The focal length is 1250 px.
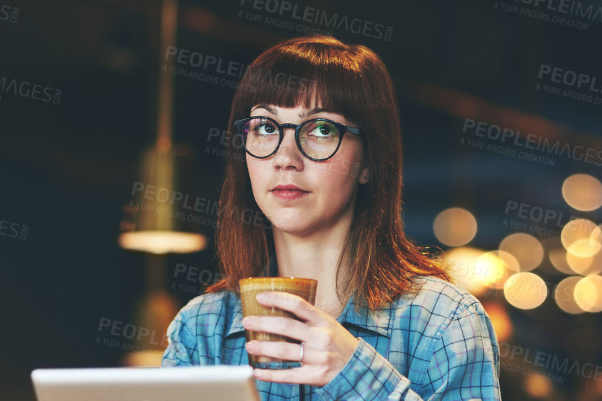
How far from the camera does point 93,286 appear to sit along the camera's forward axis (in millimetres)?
10020

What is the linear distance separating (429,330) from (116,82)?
267 inches

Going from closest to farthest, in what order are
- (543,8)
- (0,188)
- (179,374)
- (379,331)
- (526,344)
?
(179,374) < (379,331) < (543,8) < (0,188) < (526,344)

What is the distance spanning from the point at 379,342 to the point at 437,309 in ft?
0.36

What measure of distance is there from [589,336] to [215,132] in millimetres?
6663

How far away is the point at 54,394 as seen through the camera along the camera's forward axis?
5.34ft

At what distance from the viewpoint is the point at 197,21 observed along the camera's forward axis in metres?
7.41

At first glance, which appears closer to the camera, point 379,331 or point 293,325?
point 293,325

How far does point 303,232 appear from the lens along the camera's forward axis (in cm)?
215

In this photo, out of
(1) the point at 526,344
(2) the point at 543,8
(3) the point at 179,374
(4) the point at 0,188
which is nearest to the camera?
(3) the point at 179,374

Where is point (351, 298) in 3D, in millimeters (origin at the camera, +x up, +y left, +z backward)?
(-169, -85, -2156)

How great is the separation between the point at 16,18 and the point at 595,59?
3.72 meters

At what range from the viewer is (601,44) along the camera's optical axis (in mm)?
8130

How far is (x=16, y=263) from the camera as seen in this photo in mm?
9484

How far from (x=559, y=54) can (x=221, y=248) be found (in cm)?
623

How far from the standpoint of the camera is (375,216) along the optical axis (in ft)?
7.21

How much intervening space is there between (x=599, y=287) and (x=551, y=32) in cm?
438

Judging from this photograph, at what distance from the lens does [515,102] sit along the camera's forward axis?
8553 millimetres

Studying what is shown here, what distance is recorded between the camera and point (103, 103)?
352 inches

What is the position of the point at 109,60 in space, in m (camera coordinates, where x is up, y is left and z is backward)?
(0.90, 1.23, -8.01)

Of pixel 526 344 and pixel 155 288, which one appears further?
pixel 526 344

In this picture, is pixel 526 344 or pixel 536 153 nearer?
pixel 536 153

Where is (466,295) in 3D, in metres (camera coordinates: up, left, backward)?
(-0.16, -0.28, -2.11)
